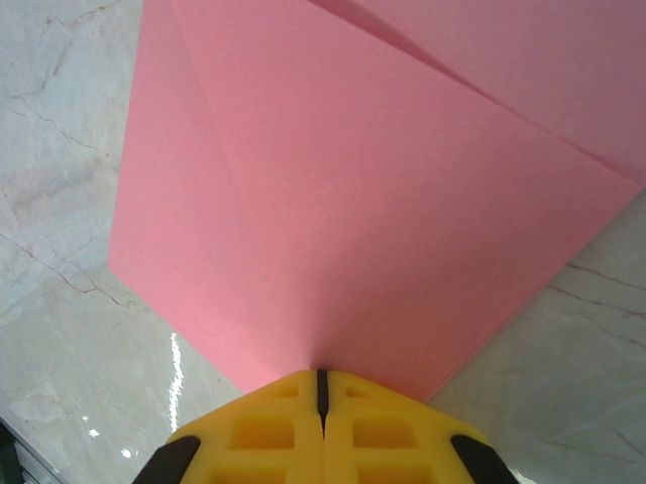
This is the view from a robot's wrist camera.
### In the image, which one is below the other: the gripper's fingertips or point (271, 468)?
In the image, point (271, 468) is below the gripper's fingertips.

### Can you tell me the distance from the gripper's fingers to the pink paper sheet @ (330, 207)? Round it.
The pink paper sheet @ (330, 207) sits 0.04 meters from the gripper's fingertips.

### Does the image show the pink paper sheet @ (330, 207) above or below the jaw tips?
The pink paper sheet @ (330, 207) appears above the jaw tips in the image.

